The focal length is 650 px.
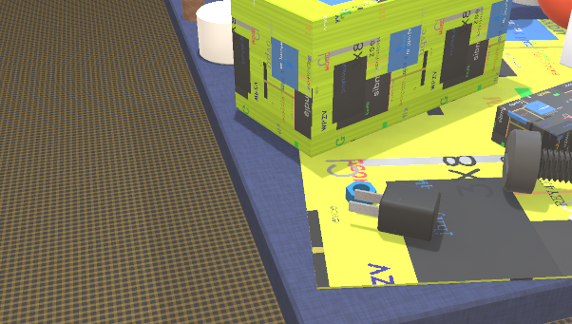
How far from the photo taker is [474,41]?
48.9cm

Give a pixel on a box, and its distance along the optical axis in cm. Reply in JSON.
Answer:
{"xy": [367, 42], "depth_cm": 42.0}

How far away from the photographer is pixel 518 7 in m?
0.702

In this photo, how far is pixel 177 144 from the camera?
218.1 centimetres

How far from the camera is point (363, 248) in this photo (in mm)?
354

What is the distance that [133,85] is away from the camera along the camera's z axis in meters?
2.583

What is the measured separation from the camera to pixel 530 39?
618mm

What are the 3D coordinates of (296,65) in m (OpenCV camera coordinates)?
(0.007, -0.061, 0.413)

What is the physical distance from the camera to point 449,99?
50.2 cm

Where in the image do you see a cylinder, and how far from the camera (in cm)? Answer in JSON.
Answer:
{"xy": [191, 5], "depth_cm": 65.8}

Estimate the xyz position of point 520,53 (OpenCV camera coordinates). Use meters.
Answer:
(0.212, -0.098, 0.588)

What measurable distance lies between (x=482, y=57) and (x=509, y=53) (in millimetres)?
99

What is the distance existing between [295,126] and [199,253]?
131.1 cm

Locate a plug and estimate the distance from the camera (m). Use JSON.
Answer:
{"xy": [401, 210], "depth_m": 0.351}

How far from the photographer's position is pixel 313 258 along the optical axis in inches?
13.72
